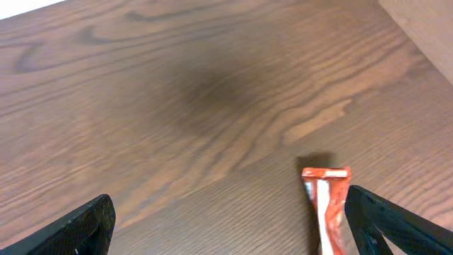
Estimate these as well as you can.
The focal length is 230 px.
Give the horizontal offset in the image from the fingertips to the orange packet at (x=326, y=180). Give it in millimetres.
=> 115 mm right
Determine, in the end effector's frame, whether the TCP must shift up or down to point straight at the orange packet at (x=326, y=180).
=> down
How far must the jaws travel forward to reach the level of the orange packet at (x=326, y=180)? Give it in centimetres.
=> approximately 14 cm
